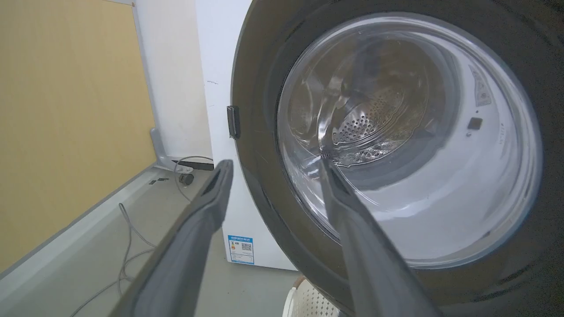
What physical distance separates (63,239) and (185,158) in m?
0.56

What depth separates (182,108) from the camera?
3.328ft

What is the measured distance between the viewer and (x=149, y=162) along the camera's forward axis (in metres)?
1.03

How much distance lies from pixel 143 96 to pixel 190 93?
20.3 cm

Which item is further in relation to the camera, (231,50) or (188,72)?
(188,72)

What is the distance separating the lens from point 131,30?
0.84 m

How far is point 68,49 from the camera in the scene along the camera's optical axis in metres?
0.63

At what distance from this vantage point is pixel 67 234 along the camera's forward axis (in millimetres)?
711

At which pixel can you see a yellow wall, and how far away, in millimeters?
[66,110], 653 millimeters

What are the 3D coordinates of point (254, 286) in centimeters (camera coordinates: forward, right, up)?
(59.2, -6.7, -37.2)

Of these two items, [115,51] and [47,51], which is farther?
[115,51]

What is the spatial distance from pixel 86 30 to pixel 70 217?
62.9cm

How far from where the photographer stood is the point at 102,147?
788mm

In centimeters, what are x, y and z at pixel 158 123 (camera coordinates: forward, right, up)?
(105.8, -59.7, 14.7)

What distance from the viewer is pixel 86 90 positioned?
707 millimetres

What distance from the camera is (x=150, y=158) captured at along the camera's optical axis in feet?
3.38

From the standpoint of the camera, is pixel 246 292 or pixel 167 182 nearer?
pixel 246 292

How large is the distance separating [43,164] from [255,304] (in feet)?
2.42
